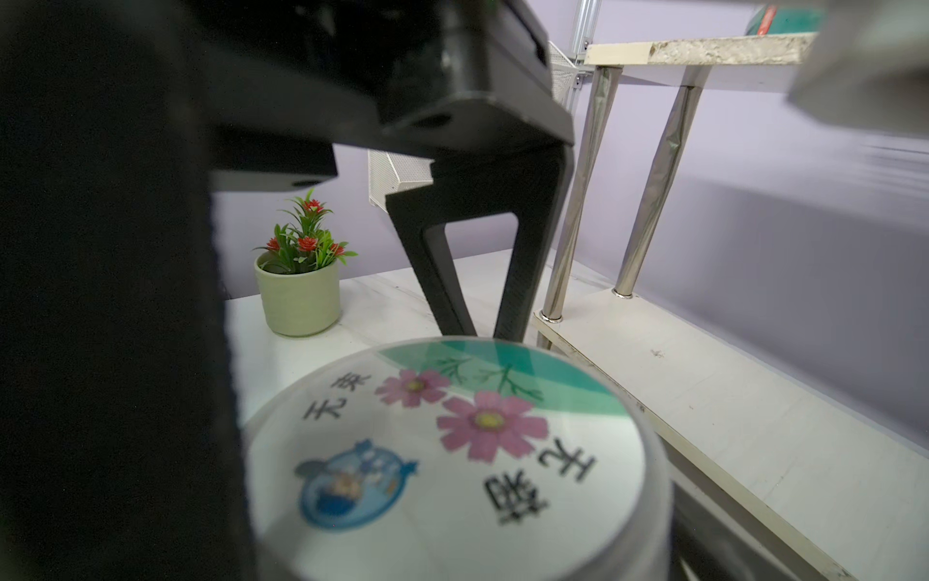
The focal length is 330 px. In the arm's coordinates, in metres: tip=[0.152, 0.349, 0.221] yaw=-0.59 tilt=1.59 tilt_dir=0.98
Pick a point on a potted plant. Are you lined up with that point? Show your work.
Potted plant: at (295, 265)
Where the gripper would land, going straight down: (461, 469)
Gap right in the picture ≈ -0.212 m
Gap up in the picture ≈ 0.331 m
Picture right, in the arm's axes = (cos(yaw), sin(yaw)) = (cos(-0.59), sin(-0.59)) = (0.831, -0.556)
Picture up, in the arm's axes = (-sin(yaw), cos(yaw)) = (0.556, 0.831)
Move = gap right * picture right + gap up * picture up = -0.212 * (0.831, -0.556) + 0.331 * (0.556, 0.831) = (0.008, 0.393) m
New position = tip + move = (0.152, 0.349) + (0.008, 0.393) = (0.160, 0.742) m
Distance to move = sqrt(0.008^2 + 0.393^2) = 0.393 m
Lined up (within 0.02 m)? 0.393 >= 0.02, so no
